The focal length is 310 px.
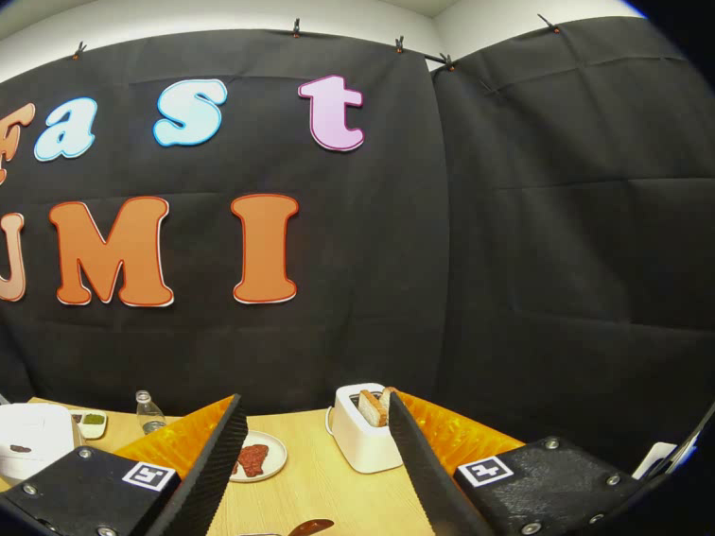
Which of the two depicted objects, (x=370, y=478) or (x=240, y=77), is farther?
(x=240, y=77)

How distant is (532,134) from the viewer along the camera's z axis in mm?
659

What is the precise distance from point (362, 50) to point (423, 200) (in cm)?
62.4

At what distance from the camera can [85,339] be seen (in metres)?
0.563

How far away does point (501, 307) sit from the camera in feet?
2.510

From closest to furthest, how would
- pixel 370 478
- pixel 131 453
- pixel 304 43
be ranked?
pixel 131 453
pixel 370 478
pixel 304 43

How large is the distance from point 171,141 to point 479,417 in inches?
48.53

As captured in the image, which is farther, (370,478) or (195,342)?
(195,342)

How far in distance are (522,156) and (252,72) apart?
0.802m

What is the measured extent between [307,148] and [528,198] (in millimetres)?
612

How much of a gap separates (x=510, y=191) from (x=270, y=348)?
2.709 ft

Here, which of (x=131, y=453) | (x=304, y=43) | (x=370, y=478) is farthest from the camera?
(x=304, y=43)

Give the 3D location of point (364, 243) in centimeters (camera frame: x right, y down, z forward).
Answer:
(2.1, -7.6, 82.9)

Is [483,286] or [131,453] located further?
[483,286]

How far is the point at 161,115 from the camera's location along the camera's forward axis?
0.573 metres

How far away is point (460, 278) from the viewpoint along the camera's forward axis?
2.931ft

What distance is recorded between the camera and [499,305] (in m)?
0.772

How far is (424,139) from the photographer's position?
2.880ft

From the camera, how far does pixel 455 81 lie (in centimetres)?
85.5

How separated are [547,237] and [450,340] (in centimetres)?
46.2

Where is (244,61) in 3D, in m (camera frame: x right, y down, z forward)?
(-0.295, -0.680, 0.630)

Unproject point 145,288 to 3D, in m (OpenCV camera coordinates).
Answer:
(-0.530, 0.063, 0.622)

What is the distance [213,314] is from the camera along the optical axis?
70.4 cm
